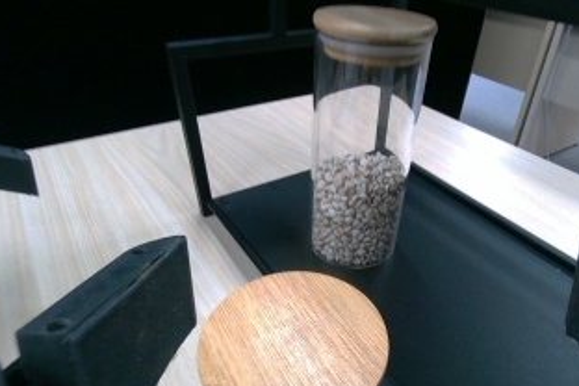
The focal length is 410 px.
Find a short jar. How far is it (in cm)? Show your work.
Position in the image: (292, 370)
Edges: (197, 358), (388, 358)
Span in the image = 388 - 197 = 191 px
Actual span ≈ 8.2 cm
Depth = focal length · actual span / span in the image = 410 · 8.2 / 191 = 17.6 cm
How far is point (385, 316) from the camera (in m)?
0.312
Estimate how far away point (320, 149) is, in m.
0.294
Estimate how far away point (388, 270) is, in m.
0.354
